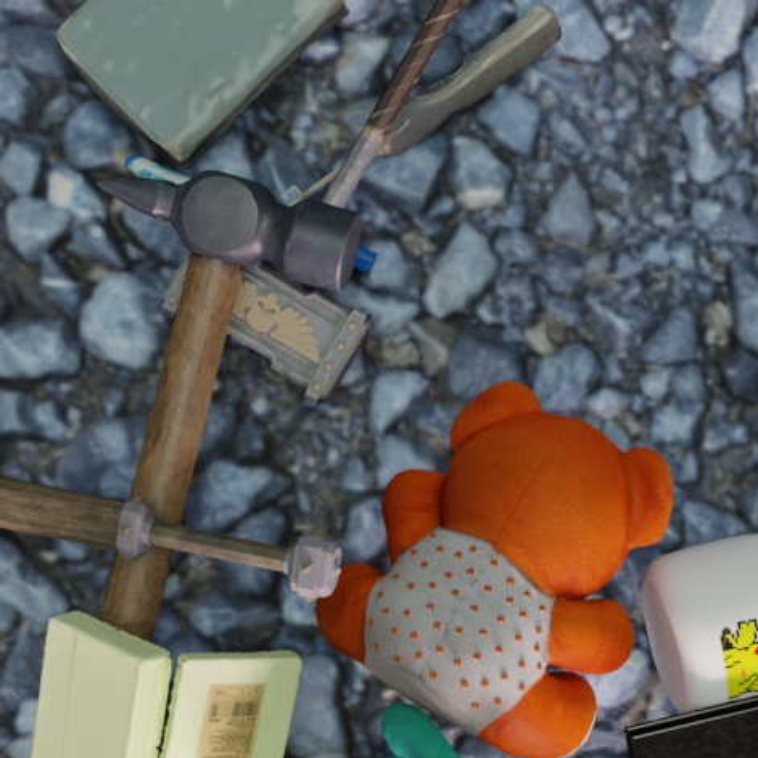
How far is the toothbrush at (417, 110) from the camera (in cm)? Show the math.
Opposite edges: (293, 204), (554, 11)
True size parallel to the image plane ~ 17.7 cm
Apparent size = sqrt((554 - 293)**2 + (204 - 11)**2) = 325 px
Focal length ~ 1480 px
Depth = focal length * true size / apparent size = 1480 * 17.7 / 325 = 80.6 cm
